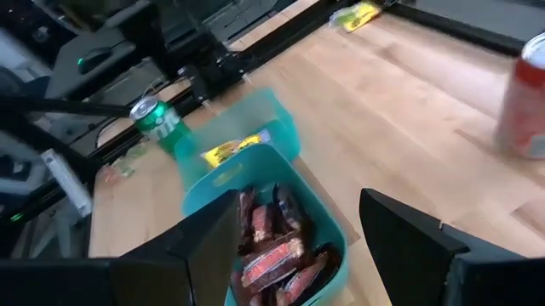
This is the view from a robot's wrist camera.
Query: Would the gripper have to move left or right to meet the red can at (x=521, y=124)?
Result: right
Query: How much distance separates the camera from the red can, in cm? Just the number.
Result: 26.9
